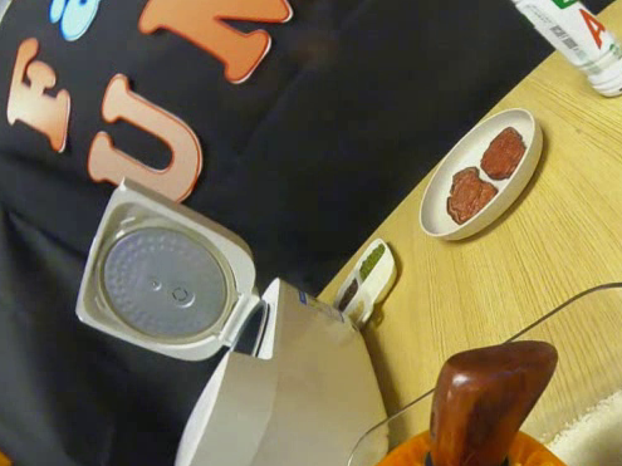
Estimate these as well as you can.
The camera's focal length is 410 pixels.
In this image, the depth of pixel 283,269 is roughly 937 mm.
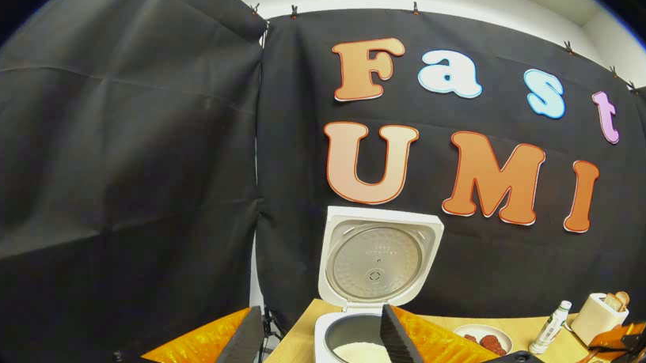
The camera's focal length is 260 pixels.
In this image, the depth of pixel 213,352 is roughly 79 mm.
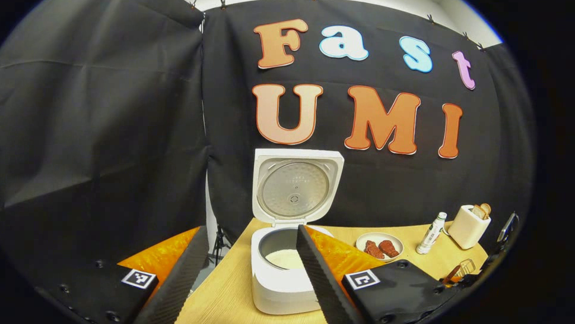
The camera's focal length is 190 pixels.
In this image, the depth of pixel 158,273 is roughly 65 mm.
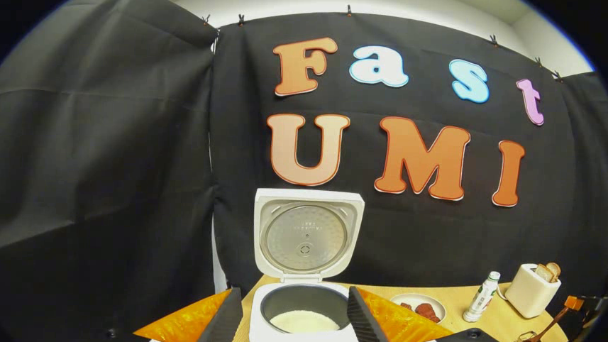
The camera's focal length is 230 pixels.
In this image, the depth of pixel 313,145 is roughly 855 mm.
